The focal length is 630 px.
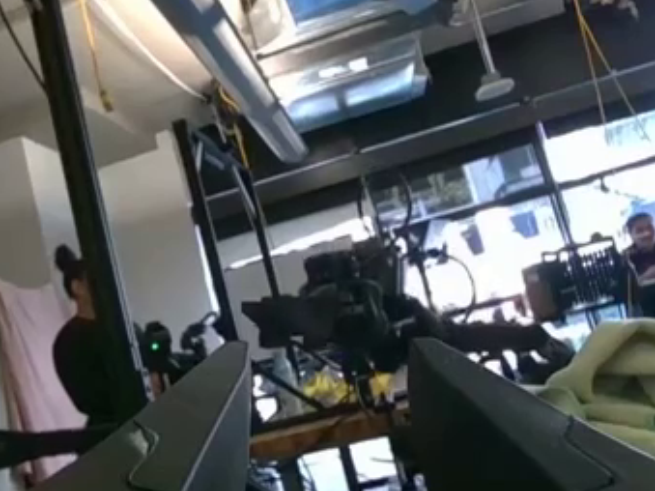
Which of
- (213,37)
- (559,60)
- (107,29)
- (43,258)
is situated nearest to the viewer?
(213,37)

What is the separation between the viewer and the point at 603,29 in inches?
197.98

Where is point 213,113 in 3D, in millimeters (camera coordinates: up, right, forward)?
(992, -862, 4710)

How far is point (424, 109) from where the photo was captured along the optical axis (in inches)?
205.59

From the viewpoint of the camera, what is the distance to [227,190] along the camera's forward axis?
3.116m

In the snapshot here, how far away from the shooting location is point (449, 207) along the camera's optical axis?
5.079 m

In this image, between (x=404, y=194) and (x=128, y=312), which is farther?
(x=404, y=194)

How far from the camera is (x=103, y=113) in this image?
161.79 inches

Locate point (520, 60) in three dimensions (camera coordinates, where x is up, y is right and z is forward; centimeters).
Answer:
(146.2, 152.6, 513.6)

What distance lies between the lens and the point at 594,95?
497.9cm

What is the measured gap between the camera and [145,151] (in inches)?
174.78

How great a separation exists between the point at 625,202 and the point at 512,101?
3.742ft

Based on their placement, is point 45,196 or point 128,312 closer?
point 128,312

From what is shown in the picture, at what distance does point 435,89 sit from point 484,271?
1.536 metres

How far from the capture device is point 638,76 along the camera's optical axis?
4.924 metres

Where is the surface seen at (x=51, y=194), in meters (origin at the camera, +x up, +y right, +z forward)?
(0.358, -1.931, 4.274)

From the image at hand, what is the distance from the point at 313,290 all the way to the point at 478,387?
585mm

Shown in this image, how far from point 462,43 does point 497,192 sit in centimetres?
126.2

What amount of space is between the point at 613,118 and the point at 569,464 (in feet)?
17.737

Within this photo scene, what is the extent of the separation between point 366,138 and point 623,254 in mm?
2137

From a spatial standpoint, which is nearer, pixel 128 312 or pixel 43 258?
pixel 128 312

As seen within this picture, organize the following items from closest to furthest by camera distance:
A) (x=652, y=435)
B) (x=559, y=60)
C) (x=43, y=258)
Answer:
(x=652, y=435), (x=43, y=258), (x=559, y=60)

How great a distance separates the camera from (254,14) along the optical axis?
4.030 metres
